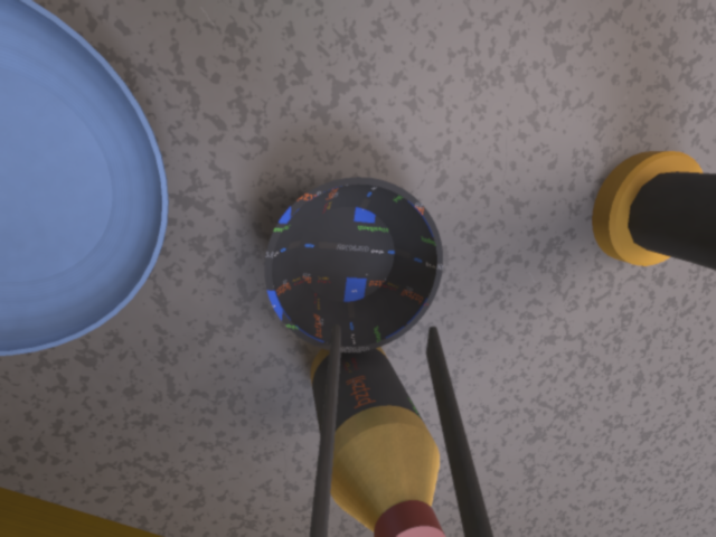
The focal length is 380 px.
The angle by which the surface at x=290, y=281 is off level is 60 degrees.
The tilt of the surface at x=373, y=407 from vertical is 1 degree.
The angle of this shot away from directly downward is 20 degrees.
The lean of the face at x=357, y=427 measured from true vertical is 1 degree.
